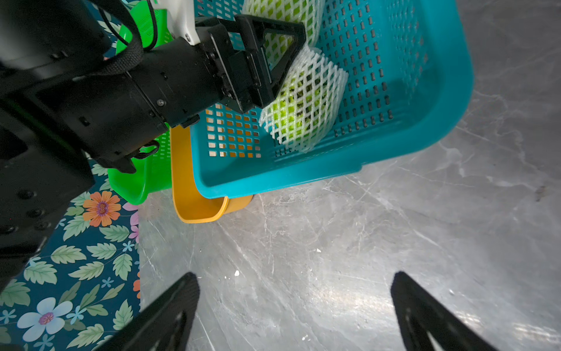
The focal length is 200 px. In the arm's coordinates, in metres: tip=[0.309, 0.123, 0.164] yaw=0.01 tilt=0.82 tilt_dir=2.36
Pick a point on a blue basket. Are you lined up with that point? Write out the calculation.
Blue basket: at (392, 82)
Spot straight below the gripper: (375, 230)
Error right in the picture ≈ 0.023 m
Error up in the picture ≈ 0.148 m
Picture right, in the arm's axes = (cos(yaw), sin(yaw)) = (cos(0.01), sin(0.01)) = (1.000, 0.010)
Picture up, in the arm's axes = (-sin(yaw), cos(yaw)) = (-0.010, 1.000)
Move = error right × picture right + error up × picture up = 0.023 × (1.000, 0.010) + 0.148 × (-0.010, 1.000) = (0.022, 0.148) m
Goal = tip + move = (0.309, 0.123) + (0.022, 0.148) = (0.331, 0.271) m
Distance to move = √(0.022² + 0.148²) = 0.150 m
Lined up (within 0.02 m)? 0.150 ≥ 0.02, so no
